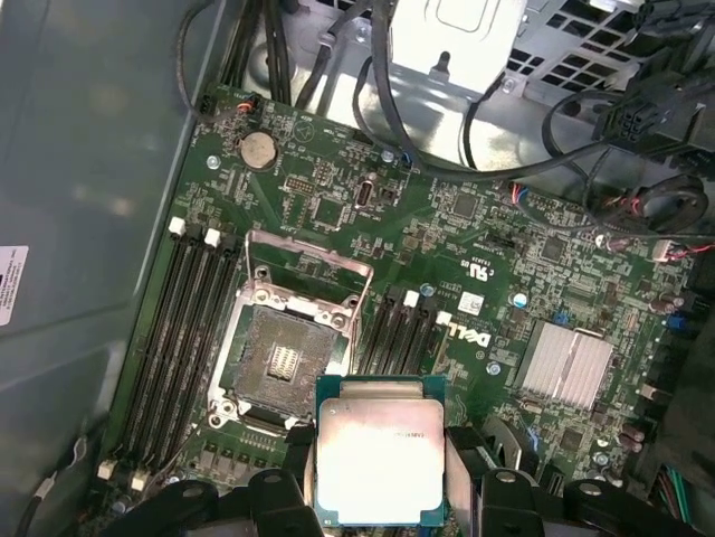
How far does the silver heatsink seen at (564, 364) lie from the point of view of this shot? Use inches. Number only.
10.1
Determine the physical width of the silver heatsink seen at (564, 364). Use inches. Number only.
1.8
